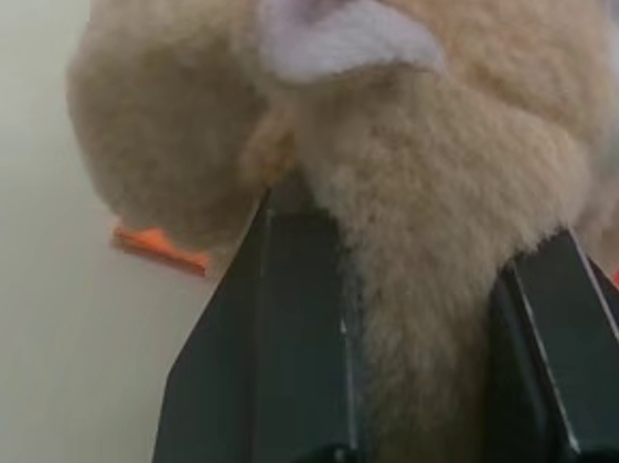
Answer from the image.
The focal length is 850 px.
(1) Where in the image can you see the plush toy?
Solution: column 423, row 112
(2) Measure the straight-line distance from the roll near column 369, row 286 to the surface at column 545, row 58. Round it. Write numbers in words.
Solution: roll not visible
